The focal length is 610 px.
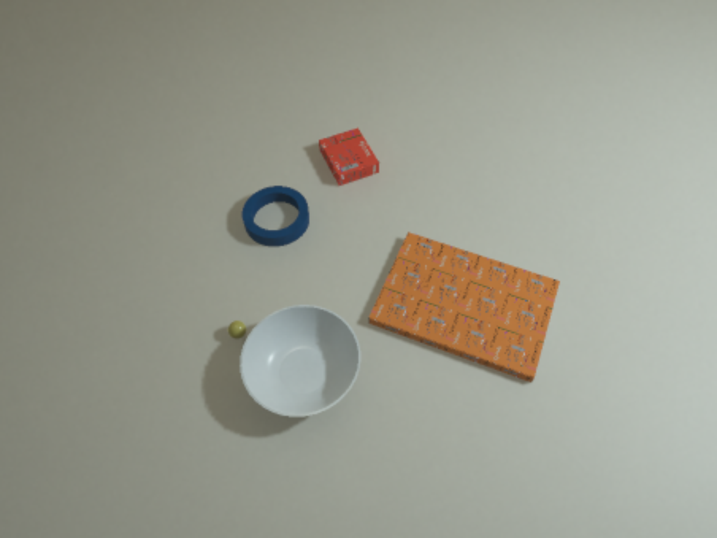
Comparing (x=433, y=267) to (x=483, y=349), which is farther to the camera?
(x=433, y=267)

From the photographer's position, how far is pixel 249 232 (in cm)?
95.2

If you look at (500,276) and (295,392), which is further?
(500,276)

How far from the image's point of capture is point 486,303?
876mm

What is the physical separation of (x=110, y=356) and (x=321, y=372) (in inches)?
11.73

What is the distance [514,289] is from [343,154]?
1.204ft

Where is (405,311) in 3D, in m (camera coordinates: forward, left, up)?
(0.871, -0.067, -0.061)

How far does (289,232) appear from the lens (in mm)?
943

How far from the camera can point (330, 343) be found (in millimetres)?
853

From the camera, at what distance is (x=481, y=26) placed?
125.8 centimetres

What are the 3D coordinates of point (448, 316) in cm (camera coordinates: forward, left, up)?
(86.6, -12.8, -6.7)

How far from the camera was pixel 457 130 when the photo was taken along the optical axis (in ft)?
3.578

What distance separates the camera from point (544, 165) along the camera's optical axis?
1.042 metres

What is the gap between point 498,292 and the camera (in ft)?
2.906

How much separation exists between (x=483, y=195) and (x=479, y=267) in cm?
15.6

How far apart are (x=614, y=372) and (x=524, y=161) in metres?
0.399
